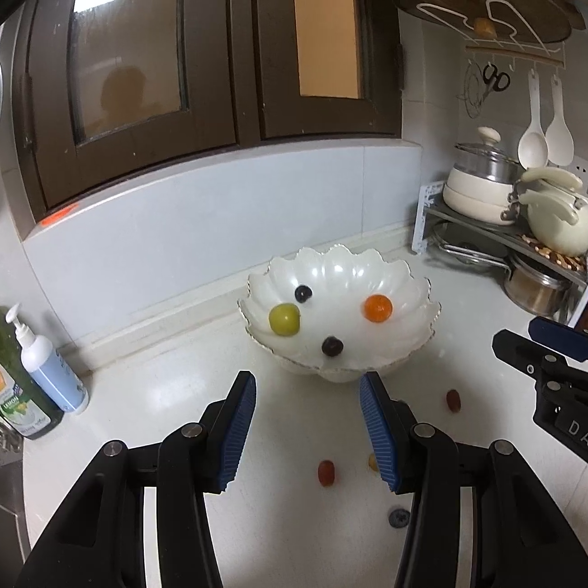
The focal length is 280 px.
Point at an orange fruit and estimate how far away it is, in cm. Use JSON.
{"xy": [377, 309], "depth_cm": 41.2}
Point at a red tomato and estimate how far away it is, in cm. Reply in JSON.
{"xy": [326, 473], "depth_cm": 24.8}
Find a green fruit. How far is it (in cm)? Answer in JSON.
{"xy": [284, 319], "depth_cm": 38.8}
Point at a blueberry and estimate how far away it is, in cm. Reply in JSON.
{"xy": [399, 518], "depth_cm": 20.0}
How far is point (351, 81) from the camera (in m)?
0.434
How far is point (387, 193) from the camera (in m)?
0.547
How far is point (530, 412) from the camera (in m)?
0.276
